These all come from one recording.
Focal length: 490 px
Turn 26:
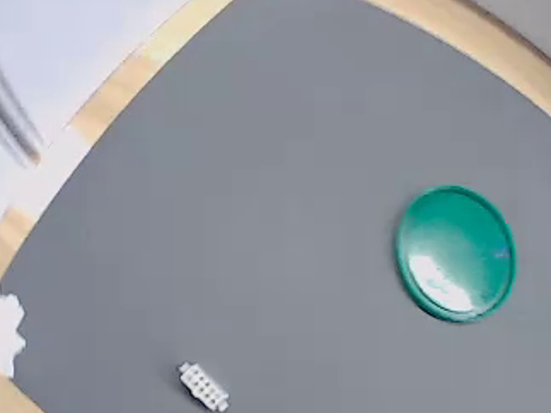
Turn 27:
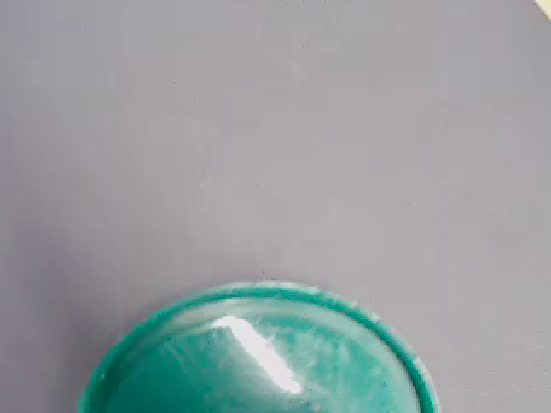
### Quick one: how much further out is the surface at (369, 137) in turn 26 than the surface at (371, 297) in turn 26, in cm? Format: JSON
{"value_cm": 4.1}

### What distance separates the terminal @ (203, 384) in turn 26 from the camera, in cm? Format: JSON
{"value_cm": 22.9}

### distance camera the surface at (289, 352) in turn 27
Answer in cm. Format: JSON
{"value_cm": 10.0}

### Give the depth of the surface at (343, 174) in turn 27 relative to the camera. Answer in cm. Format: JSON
{"value_cm": 11.1}

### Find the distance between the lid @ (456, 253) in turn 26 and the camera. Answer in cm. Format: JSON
{"value_cm": 27.8}

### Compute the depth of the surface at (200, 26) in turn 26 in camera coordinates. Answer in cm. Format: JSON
{"value_cm": 34.3}

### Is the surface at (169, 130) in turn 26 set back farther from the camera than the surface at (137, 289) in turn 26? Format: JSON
{"value": true}

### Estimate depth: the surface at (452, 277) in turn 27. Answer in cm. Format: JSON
{"value_cm": 11.0}

